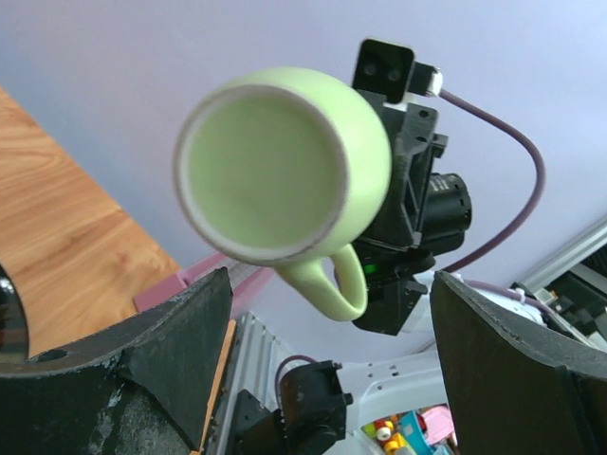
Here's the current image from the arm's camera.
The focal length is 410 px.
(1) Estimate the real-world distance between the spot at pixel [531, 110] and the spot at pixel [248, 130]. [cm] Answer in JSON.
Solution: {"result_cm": 70.7}
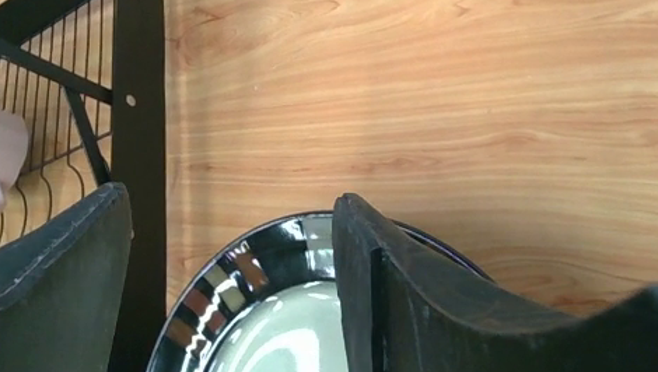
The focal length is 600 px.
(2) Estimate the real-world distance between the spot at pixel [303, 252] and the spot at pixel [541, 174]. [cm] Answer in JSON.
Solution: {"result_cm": 12.4}
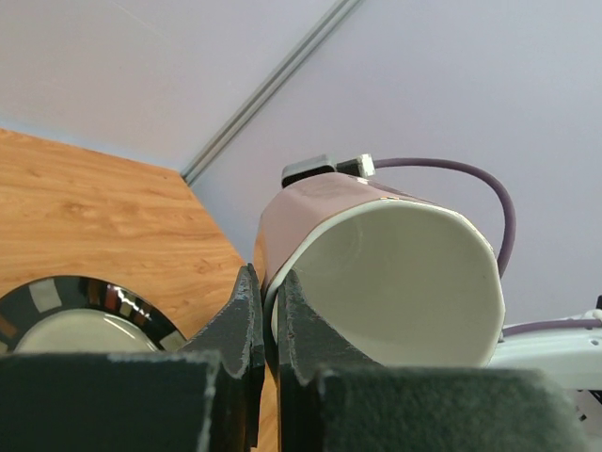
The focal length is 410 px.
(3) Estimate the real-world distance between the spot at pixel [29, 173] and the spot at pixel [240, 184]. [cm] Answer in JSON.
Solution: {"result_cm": 47.9}
